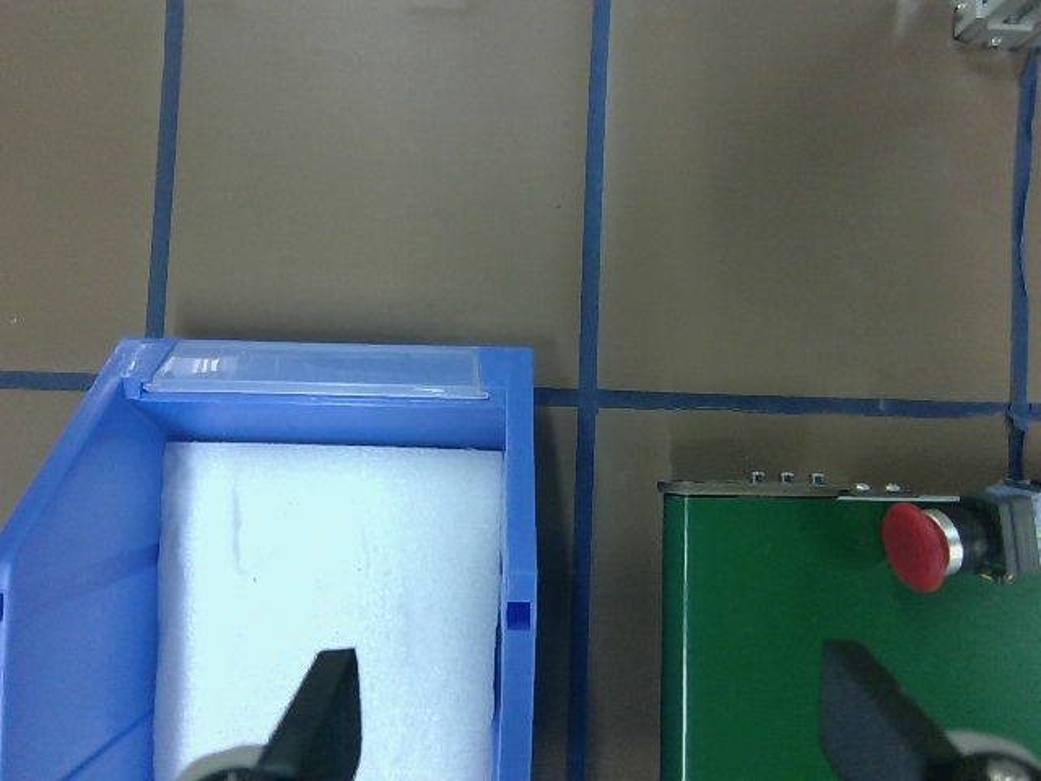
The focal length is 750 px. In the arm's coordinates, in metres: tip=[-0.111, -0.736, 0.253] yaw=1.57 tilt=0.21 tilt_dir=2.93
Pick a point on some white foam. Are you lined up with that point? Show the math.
White foam: pixel (301, 549)
Where the gripper would land: (531, 541)
Offset right in the picture ≈ -0.118 m
Offset up in the picture ≈ 0.002 m
Picture right, in the arm's axes = (cos(yaw), sin(yaw)) = (cos(1.57), sin(1.57)) = (0.001, 1.000)
Picture up, in the arm's axes = (-sin(yaw), cos(yaw)) = (-1.000, 0.001)
Move = offset right × picture right + offset up × picture up = -0.118 × (0.001, 1.000) + 0.002 × (-1.000, 0.001) = (-0.002, -0.118) m
New position = tip + move = (-0.111, -0.736) + (-0.002, -0.118) = (-0.113, -0.854) m
Length of the move = √((-0.002)² + (-0.118)²) = 0.118 m
Lined up (within 0.02 m)? 0.118 ≥ 0.02, so no
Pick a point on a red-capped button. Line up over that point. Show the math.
Red-capped button: pixel (916, 544)
Where the gripper would land: (531, 541)
Offset right in the picture ≈ 0.167 m
Offset up in the picture ≈ 0.004 m
Picture right, in the arm's axes = (cos(yaw), sin(yaw)) = (cos(1.57), sin(1.57)) = (0.001, 1.000)
Picture up, in the arm's axes = (-sin(yaw), cos(yaw)) = (-1.000, 0.001)
Move = offset right × picture right + offset up × picture up = 0.167 × (0.001, 1.000) + 0.004 × (-1.000, 0.001) = (-0.004, 0.167) m
New position = tip + move = (-0.111, -0.736) + (-0.004, 0.167) = (-0.115, -0.569) m
Length of the move = √((-0.004)² + 0.167²) = 0.167 m
Lined up before moving (within 0.02 m)? 0.167 ≥ 0.02, so no
